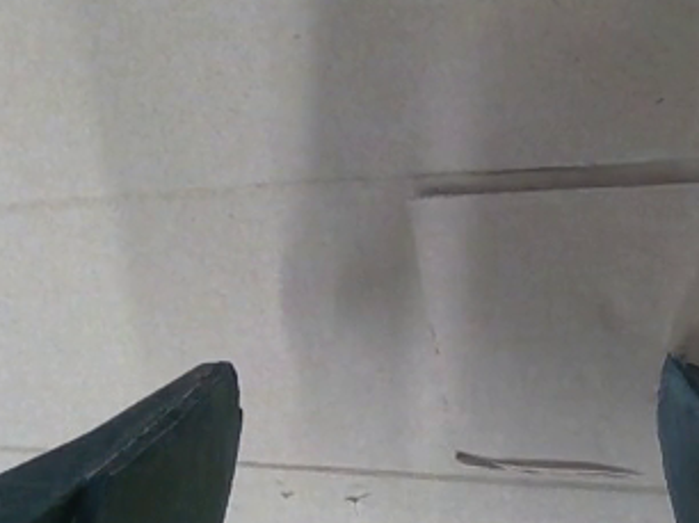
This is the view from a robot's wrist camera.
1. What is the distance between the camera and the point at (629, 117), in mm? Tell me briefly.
The z-distance from the camera to the point at (629, 117) is 133 mm.
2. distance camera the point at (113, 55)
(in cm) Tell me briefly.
In this image, the depth of the point at (113, 55) is roughly 16.9 cm.
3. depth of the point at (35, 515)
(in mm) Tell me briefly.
The point at (35, 515) lies at roughly 89 mm from the camera.
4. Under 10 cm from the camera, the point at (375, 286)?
no
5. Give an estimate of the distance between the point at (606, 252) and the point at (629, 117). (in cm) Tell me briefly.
A string stretched from the point at (606, 252) to the point at (629, 117) would measure 2.3 cm.
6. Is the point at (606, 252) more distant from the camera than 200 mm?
no
